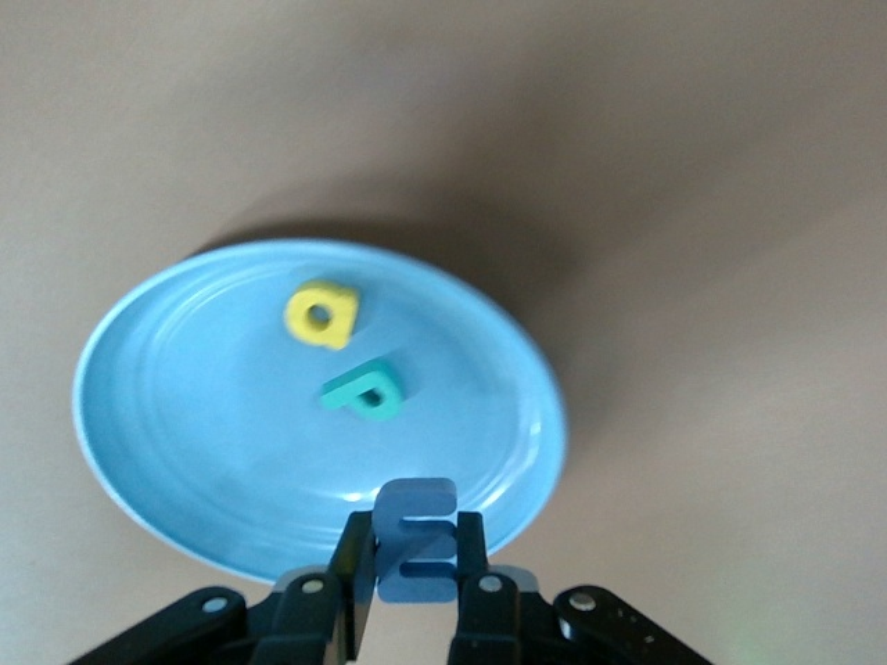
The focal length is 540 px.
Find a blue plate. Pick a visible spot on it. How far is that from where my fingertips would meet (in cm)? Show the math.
Where the fingertips would meet: pixel (414, 541), depth ≈ 16.4 cm
Blue plate: pixel (211, 437), depth ≈ 23.7 cm
Ahead = object depth − fingertip depth = 23.7 − 16.4 = 7.3 cm
Right of the fingertips ≈ -9.4 cm
Down from the fingertips ≈ -1.9 cm
Straight-line distance = √(ahead² + right² + down²) = √(7.3² + (-9.4)² + (-1.9)²) = 12.1 cm
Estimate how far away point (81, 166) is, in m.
0.180
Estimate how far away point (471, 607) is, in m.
0.108
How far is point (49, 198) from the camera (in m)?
0.185
